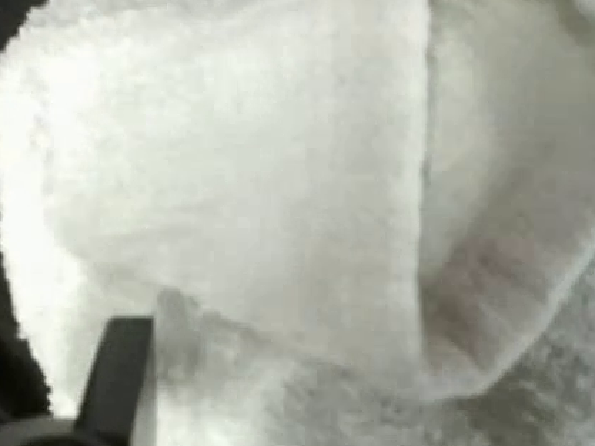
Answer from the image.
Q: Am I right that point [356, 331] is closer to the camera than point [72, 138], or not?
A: Yes.
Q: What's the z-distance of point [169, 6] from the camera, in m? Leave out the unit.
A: 0.161
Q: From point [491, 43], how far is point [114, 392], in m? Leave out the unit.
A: 0.069
